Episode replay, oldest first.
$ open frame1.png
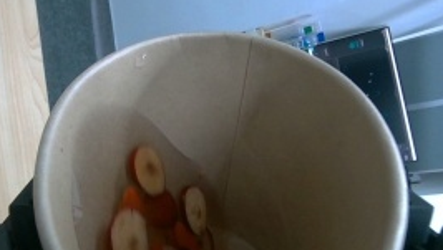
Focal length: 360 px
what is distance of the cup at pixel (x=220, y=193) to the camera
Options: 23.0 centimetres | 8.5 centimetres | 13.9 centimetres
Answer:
13.9 centimetres
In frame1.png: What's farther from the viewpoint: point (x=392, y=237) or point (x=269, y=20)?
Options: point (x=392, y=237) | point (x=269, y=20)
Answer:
point (x=269, y=20)
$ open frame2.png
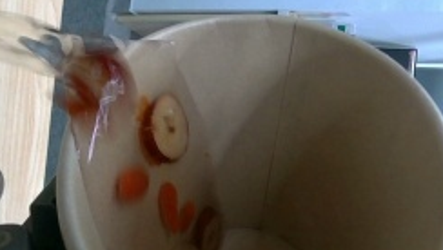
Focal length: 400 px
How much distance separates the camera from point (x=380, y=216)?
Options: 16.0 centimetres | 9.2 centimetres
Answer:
9.2 centimetres
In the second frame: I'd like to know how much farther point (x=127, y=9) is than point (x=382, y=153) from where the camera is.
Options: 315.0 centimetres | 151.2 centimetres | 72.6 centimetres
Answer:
151.2 centimetres
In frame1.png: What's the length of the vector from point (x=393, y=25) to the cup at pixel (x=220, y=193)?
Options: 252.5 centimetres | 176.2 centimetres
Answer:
176.2 centimetres
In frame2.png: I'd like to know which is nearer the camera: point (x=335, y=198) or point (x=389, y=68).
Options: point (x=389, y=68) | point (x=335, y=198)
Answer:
point (x=389, y=68)
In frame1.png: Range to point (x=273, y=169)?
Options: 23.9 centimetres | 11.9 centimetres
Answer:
11.9 centimetres
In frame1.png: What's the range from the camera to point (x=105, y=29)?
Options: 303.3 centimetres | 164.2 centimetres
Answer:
164.2 centimetres
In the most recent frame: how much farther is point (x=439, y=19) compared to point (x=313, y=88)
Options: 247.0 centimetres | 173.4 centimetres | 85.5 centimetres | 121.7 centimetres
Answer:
121.7 centimetres
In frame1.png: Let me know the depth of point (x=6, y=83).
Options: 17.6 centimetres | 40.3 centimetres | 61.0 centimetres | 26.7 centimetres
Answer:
40.3 centimetres
